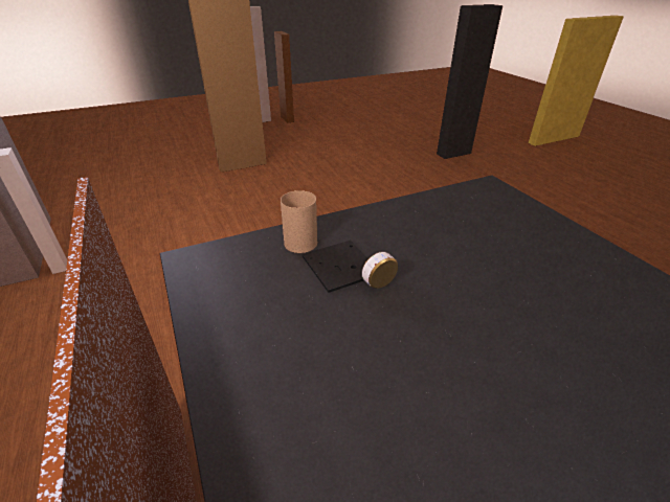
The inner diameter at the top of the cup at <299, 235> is 9 cm.
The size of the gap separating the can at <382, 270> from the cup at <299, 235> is 19 cm.
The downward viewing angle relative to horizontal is 36 deg.
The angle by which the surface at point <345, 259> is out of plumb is 90 deg.
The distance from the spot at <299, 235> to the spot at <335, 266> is 12 cm.
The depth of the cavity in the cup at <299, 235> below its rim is 13 cm.
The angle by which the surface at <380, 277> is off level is 90 deg.
